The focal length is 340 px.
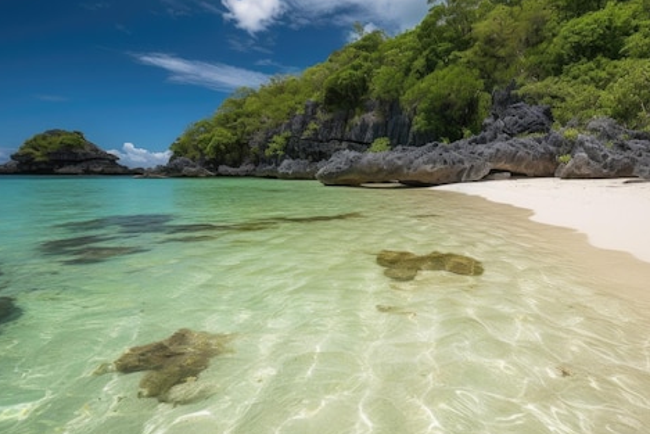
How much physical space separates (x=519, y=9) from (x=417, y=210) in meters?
27.2

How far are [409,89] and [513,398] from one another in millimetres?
32837

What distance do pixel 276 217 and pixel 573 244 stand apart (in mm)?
6997

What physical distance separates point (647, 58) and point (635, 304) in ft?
70.5

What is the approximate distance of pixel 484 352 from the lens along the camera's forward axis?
7.85 feet

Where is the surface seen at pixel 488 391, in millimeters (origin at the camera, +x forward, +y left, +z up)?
(2004, -1023, -1079)

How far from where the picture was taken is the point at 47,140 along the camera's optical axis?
67783mm

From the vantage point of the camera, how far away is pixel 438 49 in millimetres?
30683

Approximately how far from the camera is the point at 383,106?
3608cm

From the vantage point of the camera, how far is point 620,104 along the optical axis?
1548 cm

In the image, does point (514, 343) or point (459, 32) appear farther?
point (459, 32)

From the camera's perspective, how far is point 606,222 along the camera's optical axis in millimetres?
5913

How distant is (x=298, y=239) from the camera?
255 inches

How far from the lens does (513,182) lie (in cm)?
1448

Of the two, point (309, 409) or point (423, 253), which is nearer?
point (309, 409)

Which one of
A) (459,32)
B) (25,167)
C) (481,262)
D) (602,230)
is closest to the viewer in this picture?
(481,262)

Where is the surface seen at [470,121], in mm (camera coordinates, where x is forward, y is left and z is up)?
(27331, -12555, 8212)

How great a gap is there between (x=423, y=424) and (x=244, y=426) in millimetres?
969

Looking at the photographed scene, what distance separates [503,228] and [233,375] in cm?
600

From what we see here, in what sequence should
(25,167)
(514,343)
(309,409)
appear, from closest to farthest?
(309,409), (514,343), (25,167)

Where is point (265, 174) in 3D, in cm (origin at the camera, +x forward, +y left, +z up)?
(4708, 774, 595)

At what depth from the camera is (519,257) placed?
4.52 meters

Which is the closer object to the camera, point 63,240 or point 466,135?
point 63,240
